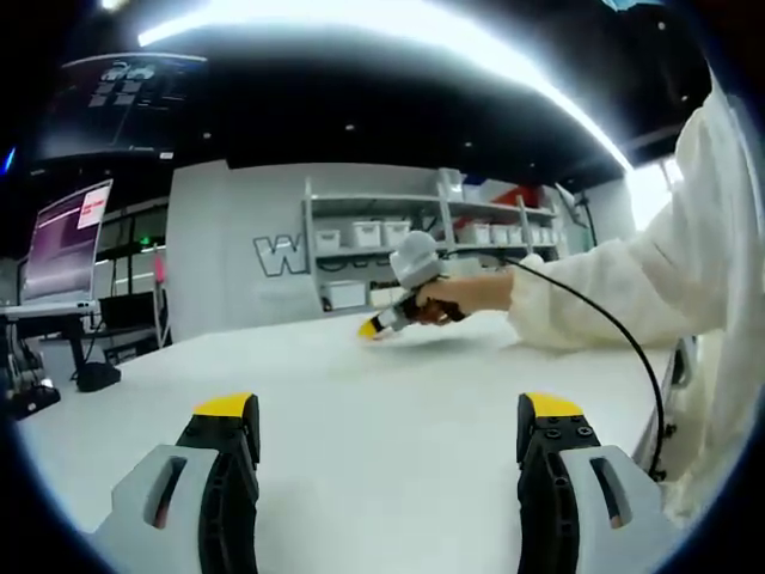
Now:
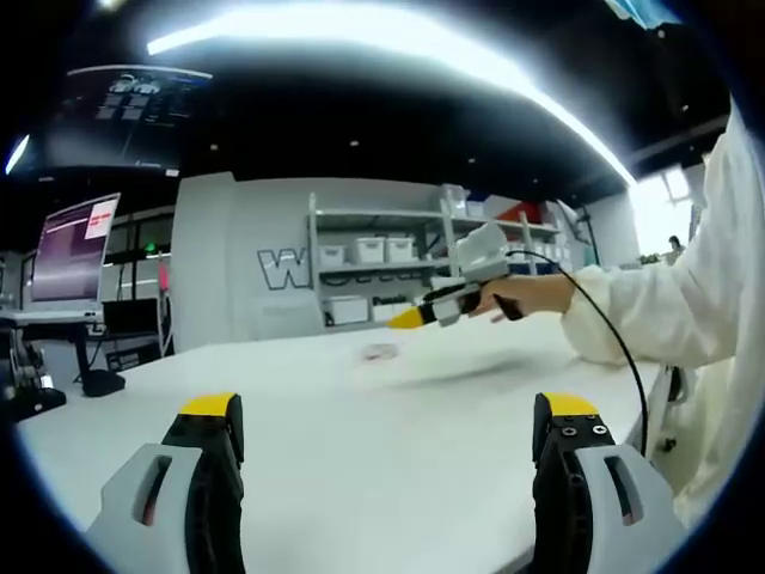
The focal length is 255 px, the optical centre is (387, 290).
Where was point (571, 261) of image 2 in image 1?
[568, 245]
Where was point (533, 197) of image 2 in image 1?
[530, 182]
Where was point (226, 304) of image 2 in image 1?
[223, 292]
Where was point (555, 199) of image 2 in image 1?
[552, 183]
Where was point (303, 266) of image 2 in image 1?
[299, 252]
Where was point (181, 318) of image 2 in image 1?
[178, 309]
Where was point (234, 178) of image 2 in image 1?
[228, 166]
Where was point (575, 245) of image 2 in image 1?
[573, 229]
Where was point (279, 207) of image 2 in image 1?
[274, 193]
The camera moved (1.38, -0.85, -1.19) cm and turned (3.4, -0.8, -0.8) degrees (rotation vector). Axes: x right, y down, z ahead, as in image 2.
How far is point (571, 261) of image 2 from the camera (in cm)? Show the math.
Same point in image 1: (568, 245)
Lens distortion: too large to triangulate
Depth by eye ~ 451.6 cm
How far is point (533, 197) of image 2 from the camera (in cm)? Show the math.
Same point in image 1: (530, 182)
Lens distortion: too large to triangulate
Depth by eye ~ 502.2 cm
